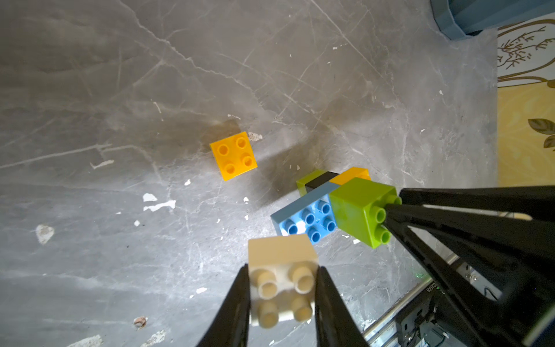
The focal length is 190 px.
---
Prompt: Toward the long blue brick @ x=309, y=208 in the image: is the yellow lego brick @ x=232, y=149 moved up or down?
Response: down

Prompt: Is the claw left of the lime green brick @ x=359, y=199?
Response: yes

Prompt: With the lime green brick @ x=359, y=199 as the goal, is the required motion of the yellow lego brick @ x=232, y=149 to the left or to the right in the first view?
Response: right

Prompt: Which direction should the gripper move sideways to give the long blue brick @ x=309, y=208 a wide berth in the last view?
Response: left

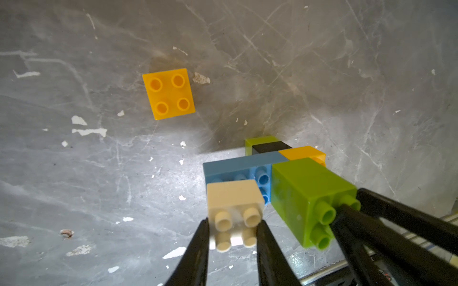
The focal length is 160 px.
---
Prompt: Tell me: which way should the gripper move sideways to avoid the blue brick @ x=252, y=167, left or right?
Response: left

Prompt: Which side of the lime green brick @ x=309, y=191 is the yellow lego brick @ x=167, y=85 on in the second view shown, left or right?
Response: left

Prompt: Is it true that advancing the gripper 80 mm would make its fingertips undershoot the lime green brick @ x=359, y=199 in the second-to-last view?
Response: no

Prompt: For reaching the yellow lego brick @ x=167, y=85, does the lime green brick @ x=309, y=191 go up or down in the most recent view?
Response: up

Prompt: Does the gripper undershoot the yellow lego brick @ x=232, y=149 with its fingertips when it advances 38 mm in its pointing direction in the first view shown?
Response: yes

